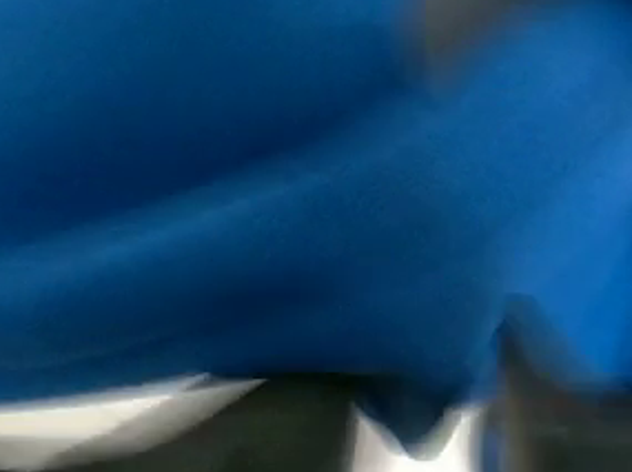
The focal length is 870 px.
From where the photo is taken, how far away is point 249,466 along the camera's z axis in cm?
7.7

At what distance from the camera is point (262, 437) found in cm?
8.5

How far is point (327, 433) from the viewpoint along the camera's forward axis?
112 millimetres

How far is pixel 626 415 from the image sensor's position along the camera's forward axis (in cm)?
8.6
